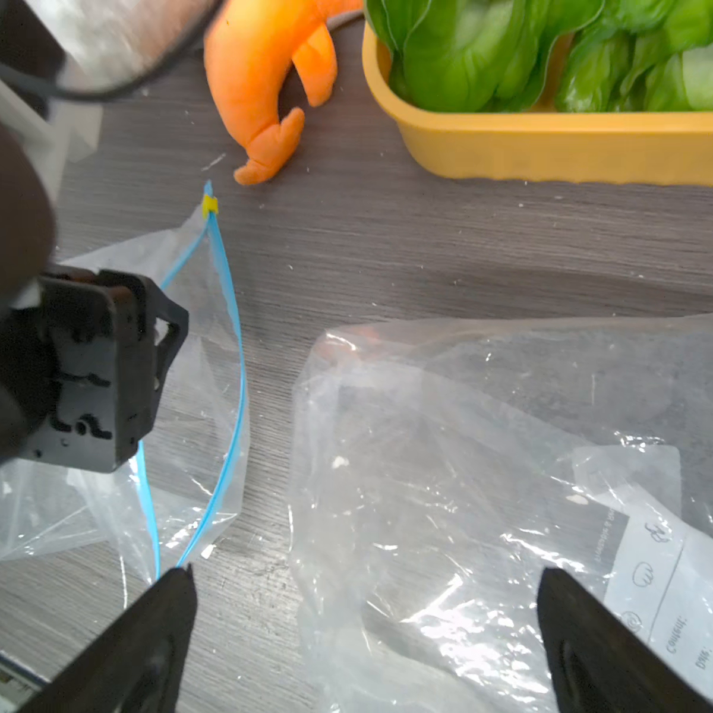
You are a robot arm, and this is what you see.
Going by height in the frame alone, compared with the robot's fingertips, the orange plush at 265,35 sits higher.
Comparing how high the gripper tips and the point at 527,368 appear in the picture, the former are lower.
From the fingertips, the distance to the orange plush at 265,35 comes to 11.7 inches.
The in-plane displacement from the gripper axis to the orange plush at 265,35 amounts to 2.9 inches to the left and 5.8 inches up.
